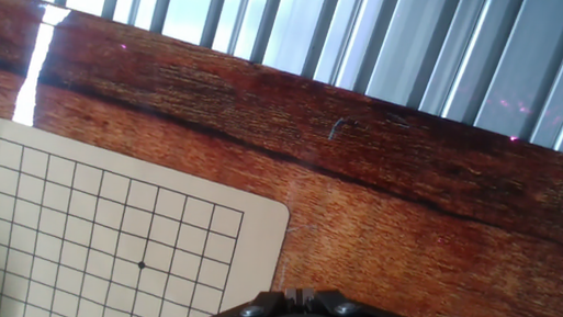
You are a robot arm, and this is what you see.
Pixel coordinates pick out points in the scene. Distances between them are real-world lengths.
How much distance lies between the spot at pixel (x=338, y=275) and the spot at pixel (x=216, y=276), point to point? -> I get 9.8 cm.
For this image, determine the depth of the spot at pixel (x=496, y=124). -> Around 34.3 cm.
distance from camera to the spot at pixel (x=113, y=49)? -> Estimated at 39.0 cm.
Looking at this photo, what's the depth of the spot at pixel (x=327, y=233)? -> Somewhere near 37.9 cm.
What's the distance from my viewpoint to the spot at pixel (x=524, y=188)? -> Roughly 34.5 cm.
